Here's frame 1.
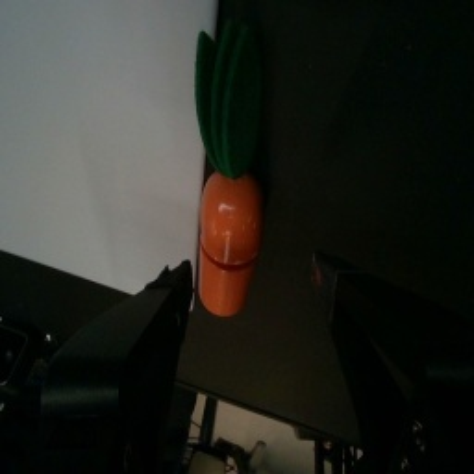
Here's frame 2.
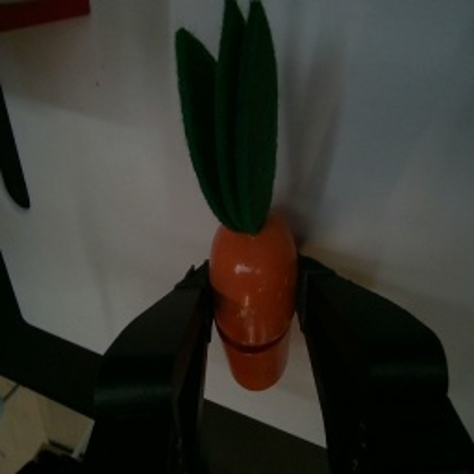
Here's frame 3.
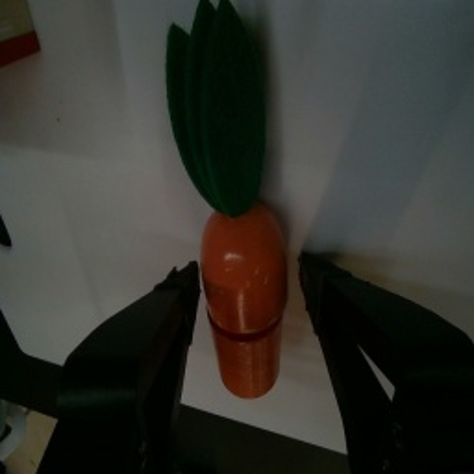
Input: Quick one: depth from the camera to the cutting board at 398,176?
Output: approximately 12.2 centimeters
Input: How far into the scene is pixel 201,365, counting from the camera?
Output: approximately 22.6 centimeters
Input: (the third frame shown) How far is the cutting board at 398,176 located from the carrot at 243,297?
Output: approximately 7.7 centimeters
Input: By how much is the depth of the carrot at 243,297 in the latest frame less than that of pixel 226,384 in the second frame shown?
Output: 11.1 centimeters
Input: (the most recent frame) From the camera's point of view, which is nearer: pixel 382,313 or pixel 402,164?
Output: pixel 382,313
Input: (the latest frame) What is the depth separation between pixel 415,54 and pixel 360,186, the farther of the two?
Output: approximately 2.6 centimeters
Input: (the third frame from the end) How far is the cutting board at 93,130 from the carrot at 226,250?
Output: approximately 10.6 centimeters
